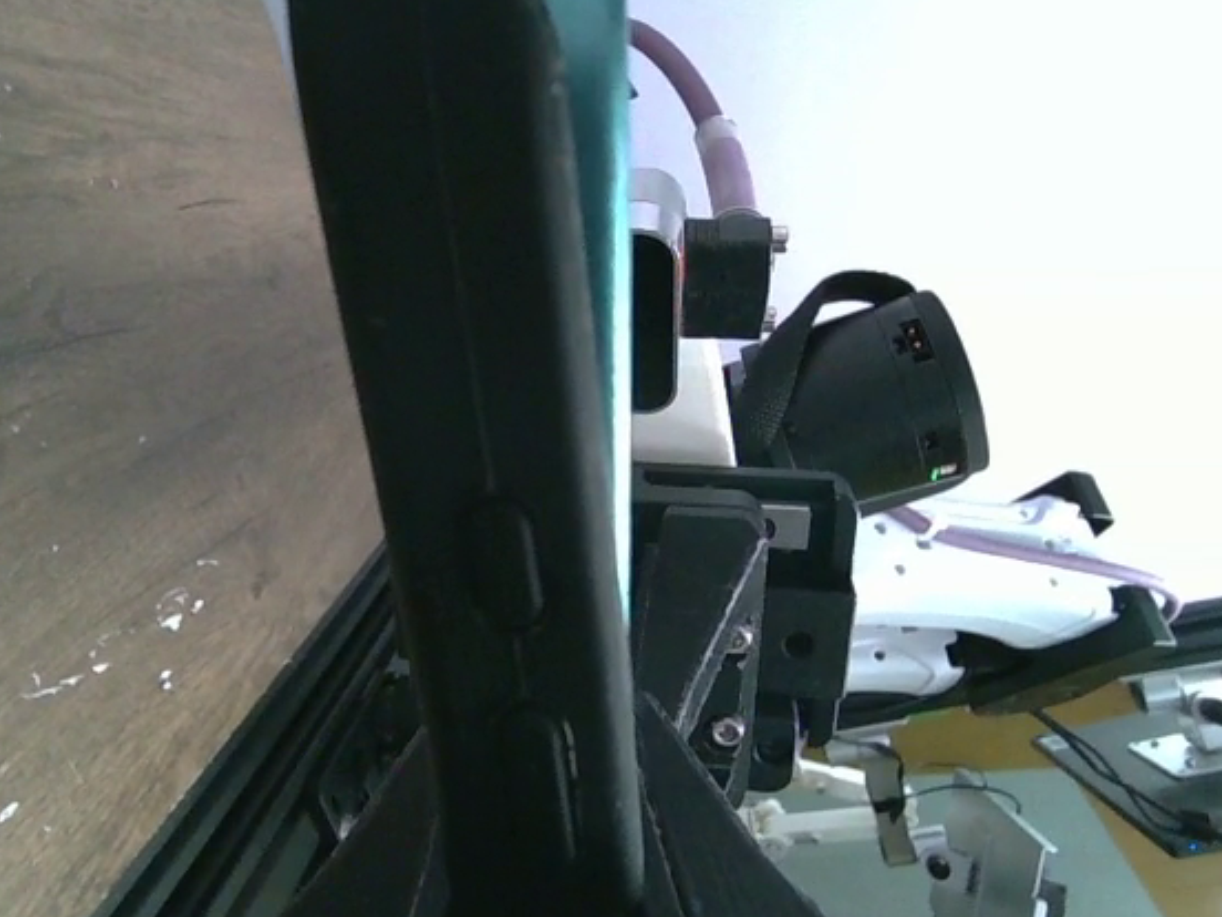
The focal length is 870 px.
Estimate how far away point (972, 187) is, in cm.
69.0
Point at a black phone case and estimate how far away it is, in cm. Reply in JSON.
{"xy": [432, 69], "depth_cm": 4.2}
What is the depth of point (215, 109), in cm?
55.7
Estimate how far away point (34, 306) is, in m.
0.366
